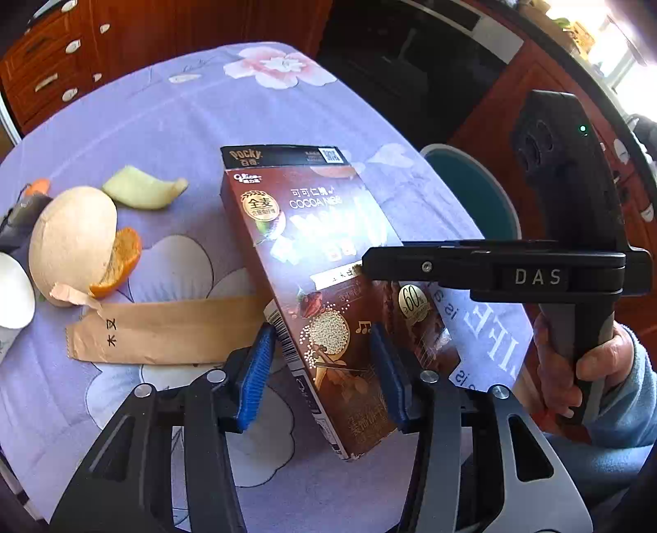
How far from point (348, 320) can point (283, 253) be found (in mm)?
44

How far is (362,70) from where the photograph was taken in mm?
636

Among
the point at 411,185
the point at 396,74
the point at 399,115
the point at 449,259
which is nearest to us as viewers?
the point at 449,259

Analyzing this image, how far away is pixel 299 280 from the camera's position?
0.12 m

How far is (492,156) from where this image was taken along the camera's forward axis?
1.605 feet

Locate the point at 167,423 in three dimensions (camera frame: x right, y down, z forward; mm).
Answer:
(-51, 53, 61)

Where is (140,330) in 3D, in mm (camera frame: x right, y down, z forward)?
(-115, 41, 126)

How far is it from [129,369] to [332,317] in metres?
0.14

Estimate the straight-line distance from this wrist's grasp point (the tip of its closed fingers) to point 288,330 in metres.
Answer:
0.03

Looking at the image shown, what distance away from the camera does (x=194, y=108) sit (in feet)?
0.70

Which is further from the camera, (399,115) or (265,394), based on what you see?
(399,115)

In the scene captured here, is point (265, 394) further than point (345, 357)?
Yes

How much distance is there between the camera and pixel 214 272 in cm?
15.7

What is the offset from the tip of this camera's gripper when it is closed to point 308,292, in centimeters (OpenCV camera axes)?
(-0.6, -2.3, -1.6)

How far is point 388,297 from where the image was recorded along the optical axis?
0.431ft

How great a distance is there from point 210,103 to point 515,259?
306 millimetres

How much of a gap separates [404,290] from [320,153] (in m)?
0.10

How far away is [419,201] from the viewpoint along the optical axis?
0.23m

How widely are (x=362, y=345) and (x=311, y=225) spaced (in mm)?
65

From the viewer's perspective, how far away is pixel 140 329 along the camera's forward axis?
12.7cm

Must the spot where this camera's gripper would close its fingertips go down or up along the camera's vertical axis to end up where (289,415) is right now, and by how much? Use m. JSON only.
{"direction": "down", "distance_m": 0.058}

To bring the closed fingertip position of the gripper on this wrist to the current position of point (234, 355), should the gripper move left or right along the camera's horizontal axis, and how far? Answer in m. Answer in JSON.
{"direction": "left", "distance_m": 0.035}

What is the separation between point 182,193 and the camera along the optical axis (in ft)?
0.57

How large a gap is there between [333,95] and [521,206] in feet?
1.82

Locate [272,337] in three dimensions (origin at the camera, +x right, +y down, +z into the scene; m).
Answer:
(-0.022, 0.033, 0.111)

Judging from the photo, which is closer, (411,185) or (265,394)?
(265,394)

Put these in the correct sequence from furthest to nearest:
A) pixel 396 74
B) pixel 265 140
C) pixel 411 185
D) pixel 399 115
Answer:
pixel 399 115 → pixel 396 74 → pixel 411 185 → pixel 265 140
